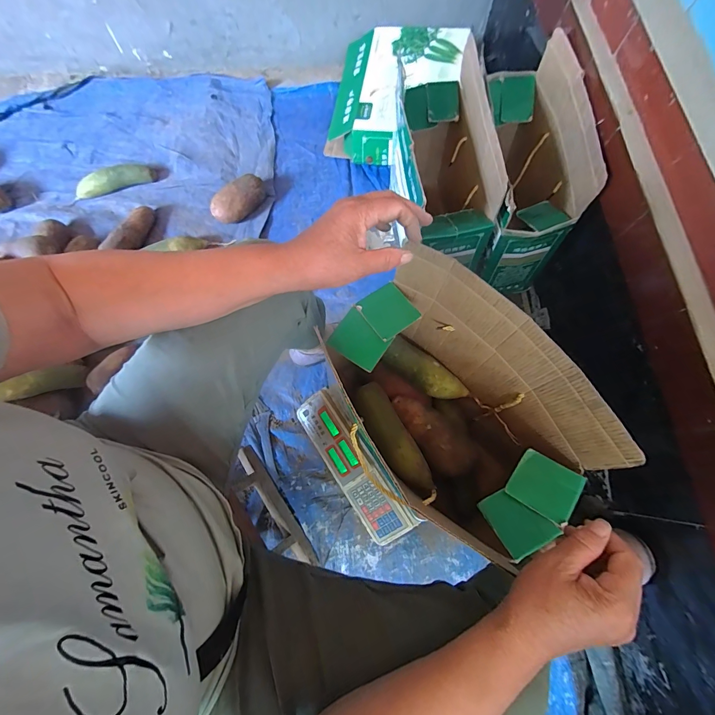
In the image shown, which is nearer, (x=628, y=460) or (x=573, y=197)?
(x=628, y=460)

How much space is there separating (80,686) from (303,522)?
553mm

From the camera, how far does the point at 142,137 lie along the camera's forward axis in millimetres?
969

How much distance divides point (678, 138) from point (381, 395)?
529 millimetres

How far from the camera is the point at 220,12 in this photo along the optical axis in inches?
36.43

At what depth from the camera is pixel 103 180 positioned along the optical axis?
877mm

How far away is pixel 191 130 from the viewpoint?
97.4cm

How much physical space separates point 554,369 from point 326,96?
1.06m

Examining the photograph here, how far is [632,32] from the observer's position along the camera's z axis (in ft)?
1.68

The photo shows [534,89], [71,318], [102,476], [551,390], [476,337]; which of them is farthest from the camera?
[534,89]

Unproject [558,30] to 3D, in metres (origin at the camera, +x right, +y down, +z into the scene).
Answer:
(0.355, -0.580, 0.621)

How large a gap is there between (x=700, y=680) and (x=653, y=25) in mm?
915

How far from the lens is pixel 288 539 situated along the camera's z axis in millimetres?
676

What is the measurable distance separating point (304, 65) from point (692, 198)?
1098 millimetres

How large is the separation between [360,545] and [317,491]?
0.14m

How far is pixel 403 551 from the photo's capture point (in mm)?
707

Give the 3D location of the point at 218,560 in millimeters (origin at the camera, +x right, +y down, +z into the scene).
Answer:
(-135, 197, 339)

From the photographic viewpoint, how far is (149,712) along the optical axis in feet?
0.68

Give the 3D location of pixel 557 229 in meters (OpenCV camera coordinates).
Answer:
(0.351, -0.225, 0.617)

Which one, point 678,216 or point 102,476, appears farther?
point 678,216

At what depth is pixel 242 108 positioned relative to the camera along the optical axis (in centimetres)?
100.5

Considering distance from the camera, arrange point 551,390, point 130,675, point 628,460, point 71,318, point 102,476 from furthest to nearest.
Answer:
point 551,390 > point 628,460 > point 71,318 > point 102,476 > point 130,675
